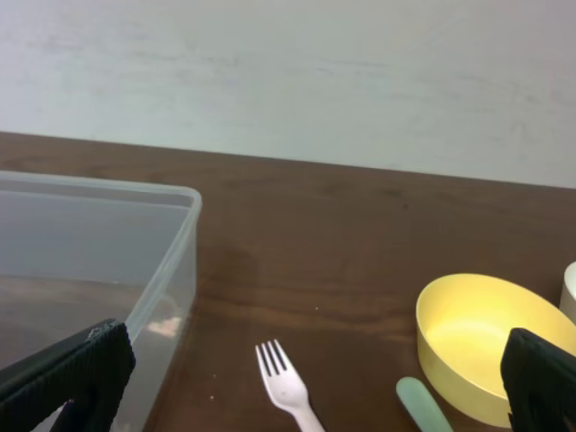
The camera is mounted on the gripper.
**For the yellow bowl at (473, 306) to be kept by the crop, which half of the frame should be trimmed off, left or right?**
left

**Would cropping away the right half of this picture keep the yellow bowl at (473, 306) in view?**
no

